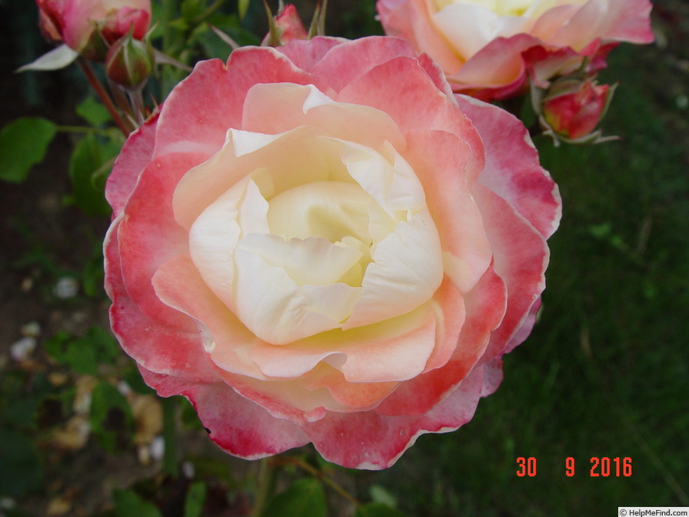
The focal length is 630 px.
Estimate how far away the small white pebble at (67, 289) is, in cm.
49.5
